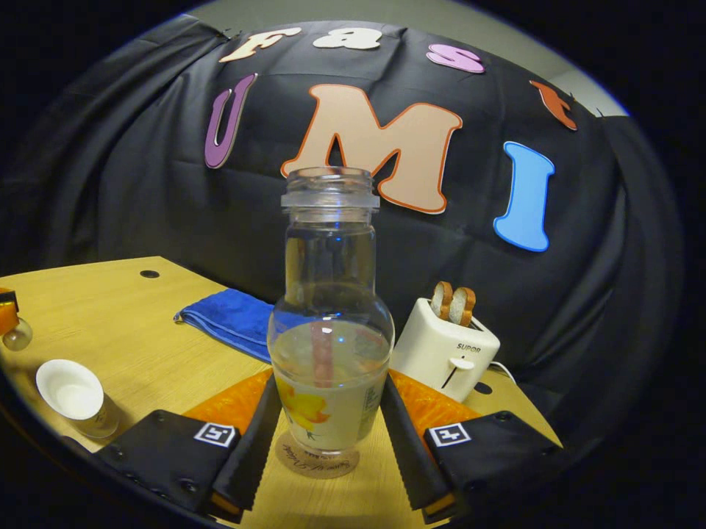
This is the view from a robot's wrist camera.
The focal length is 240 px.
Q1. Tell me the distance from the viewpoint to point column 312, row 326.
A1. 80 mm

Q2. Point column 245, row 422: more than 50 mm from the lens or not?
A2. yes

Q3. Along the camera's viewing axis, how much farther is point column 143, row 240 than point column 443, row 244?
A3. 108 mm

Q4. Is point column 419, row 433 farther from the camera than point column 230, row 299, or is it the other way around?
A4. point column 230, row 299

